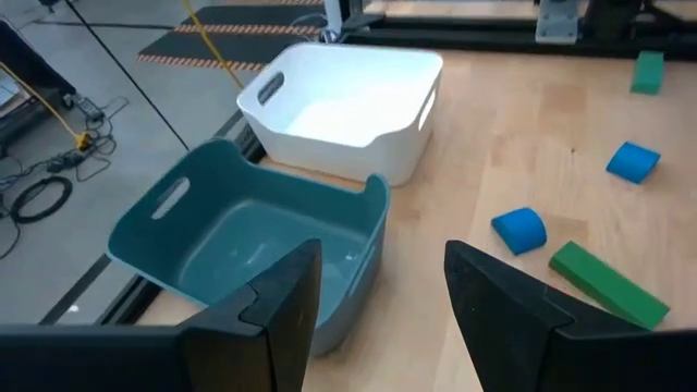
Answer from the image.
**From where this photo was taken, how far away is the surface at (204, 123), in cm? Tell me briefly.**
Relative to the camera, the surface at (204, 123) sits at a depth of 210.2 cm.

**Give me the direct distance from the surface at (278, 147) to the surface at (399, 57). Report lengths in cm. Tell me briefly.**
Going straight from the surface at (278, 147) to the surface at (399, 57) covers 16.7 cm.

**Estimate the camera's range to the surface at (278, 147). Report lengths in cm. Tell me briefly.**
The surface at (278, 147) lies at roughly 38.8 cm from the camera.

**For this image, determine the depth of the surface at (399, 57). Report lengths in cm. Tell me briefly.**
The camera sees the surface at (399, 57) at a depth of 38.9 cm.

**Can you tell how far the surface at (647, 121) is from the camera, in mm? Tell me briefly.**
The estimated depth of the surface at (647, 121) from the camera is 375 mm.

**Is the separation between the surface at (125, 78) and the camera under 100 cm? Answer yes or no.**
No.

